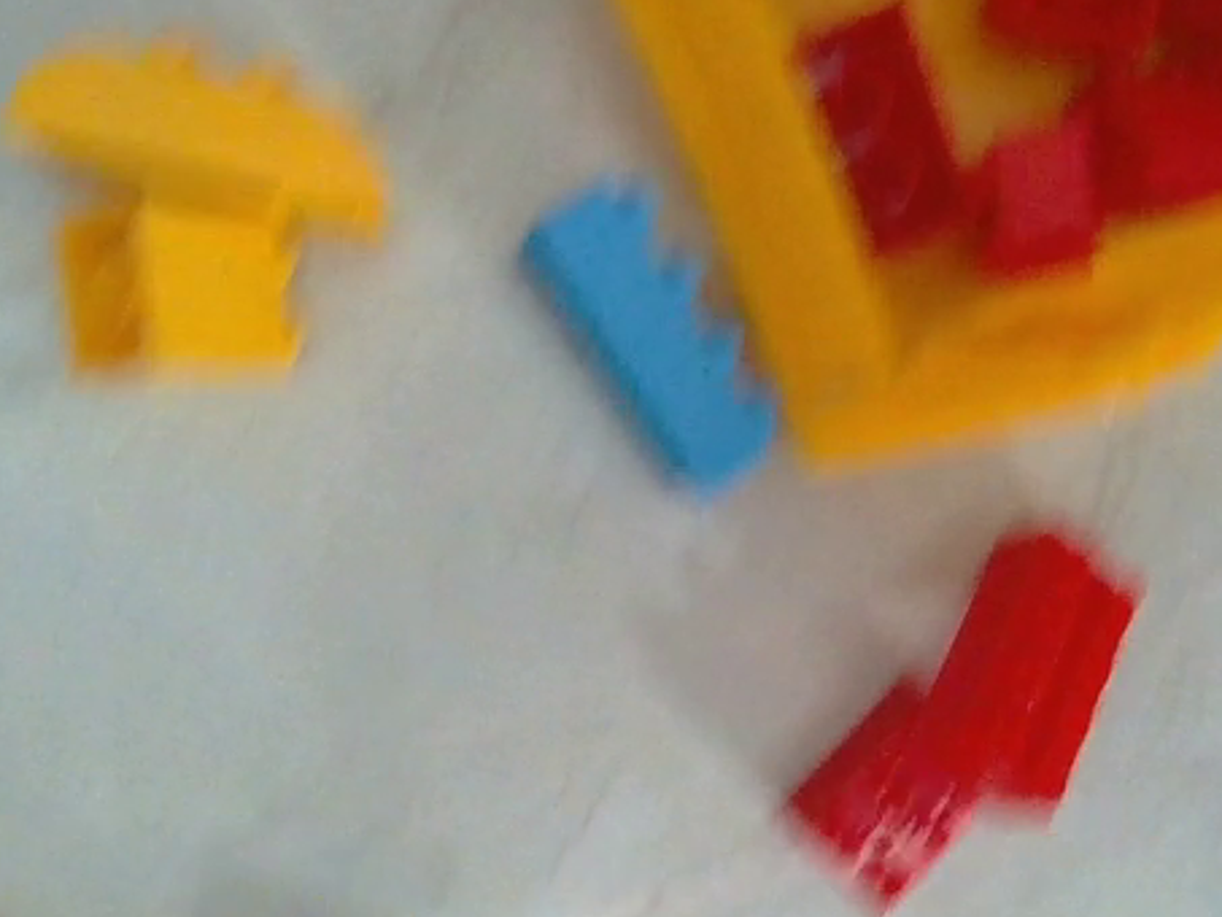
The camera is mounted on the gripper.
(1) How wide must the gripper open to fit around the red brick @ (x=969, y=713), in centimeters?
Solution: 3.6 cm
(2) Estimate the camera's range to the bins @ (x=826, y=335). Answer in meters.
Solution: 0.210 m
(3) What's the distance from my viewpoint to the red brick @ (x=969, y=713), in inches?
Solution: 9.4 in
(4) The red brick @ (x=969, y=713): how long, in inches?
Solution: 2.5 in
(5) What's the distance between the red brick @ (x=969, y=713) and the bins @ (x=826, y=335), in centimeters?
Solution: 9.0 cm
